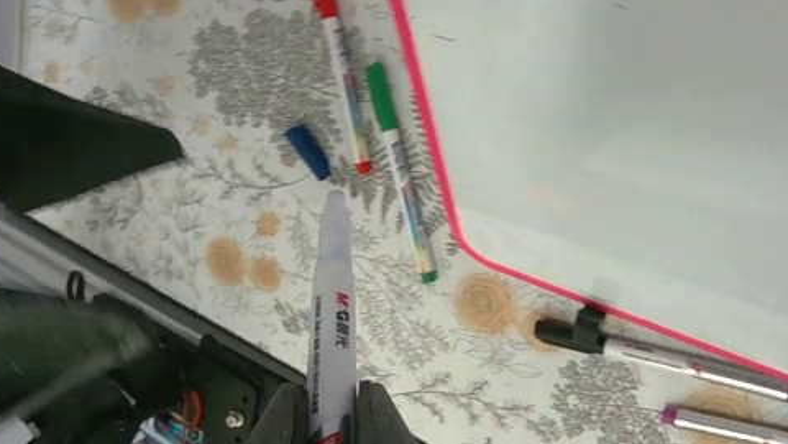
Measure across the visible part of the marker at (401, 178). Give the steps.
Physical size ≈ 14.2 cm
Opposite edges: (373, 65), (428, 283)
Size in pixels = √((428 − 373)² + (283 − 65)²) = 225 px
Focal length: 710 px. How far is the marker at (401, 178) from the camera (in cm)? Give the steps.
Distance = focal length × physical size ÷ size in pixels = 710 × 14.2 ÷ 225 = 44.8 cm
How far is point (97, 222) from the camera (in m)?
0.64
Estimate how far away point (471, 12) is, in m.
0.25
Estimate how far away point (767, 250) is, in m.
0.27
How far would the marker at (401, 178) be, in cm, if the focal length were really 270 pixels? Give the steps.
Distance = focal length × physical size ÷ size in pixels = 270 × 14.2 ÷ 225 = 17.0 cm
